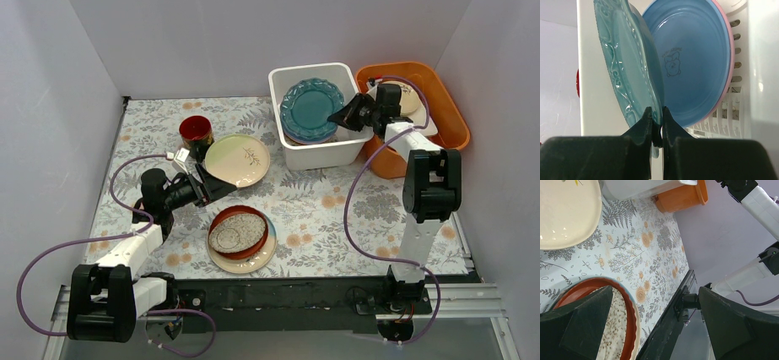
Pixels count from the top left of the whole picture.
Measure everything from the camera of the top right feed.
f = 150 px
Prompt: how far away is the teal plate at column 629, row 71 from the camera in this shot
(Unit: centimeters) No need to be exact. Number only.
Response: 22

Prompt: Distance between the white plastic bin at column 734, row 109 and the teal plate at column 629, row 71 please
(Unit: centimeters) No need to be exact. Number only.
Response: 16

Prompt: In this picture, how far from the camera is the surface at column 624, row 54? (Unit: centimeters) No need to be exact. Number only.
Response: 21

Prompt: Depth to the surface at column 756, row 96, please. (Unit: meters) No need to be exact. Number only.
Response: 0.18

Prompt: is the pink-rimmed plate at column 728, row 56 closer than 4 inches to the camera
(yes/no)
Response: no

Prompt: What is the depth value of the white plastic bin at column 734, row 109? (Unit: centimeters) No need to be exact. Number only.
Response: 20

